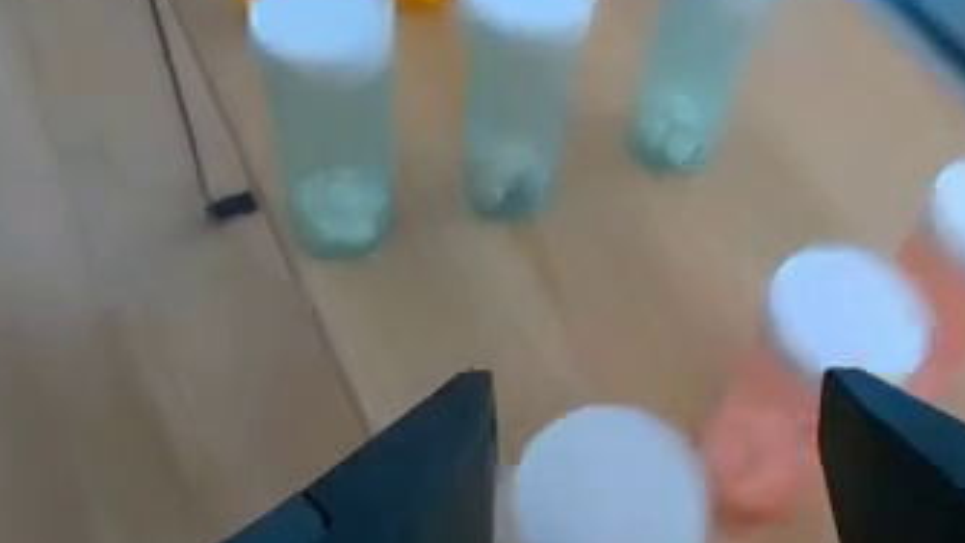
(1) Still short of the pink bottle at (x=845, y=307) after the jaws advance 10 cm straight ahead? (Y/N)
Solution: N
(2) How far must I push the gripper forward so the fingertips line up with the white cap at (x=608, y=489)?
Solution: 0.9 cm
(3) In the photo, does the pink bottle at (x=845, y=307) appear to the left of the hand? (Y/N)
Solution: N
